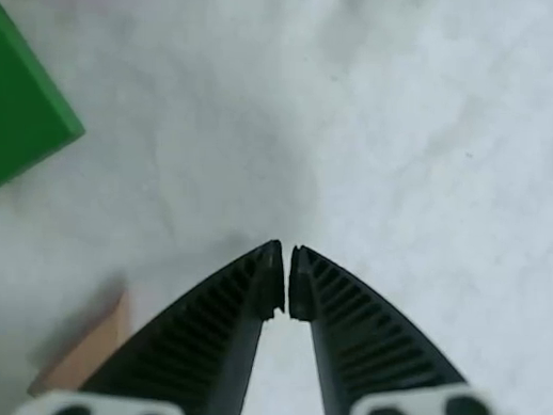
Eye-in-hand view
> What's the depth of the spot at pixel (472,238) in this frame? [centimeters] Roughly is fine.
13
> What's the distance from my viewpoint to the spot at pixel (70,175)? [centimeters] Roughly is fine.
12
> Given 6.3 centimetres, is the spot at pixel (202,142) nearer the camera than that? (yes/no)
No.
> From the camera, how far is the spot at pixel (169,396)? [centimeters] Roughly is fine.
8
